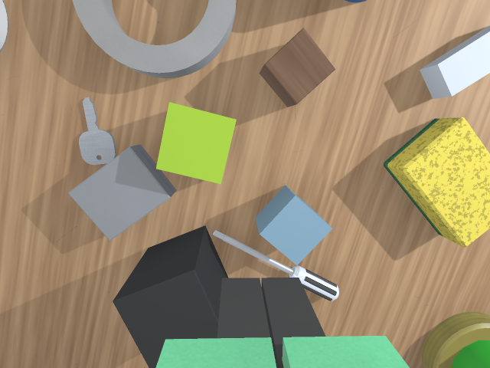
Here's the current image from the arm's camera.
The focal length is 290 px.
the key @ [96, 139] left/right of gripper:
left
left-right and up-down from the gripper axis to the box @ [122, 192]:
9.4 centimeters to the left, 1.7 centimeters up
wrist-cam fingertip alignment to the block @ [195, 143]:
3.5 centimeters to the left, 5.4 centimeters up
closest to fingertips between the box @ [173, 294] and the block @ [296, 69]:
the box
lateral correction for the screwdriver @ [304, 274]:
right
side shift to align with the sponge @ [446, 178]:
15.8 centimeters to the right
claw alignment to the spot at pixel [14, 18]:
17.4 centimeters to the left, 14.7 centimeters up
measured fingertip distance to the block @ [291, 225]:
11.7 centimeters
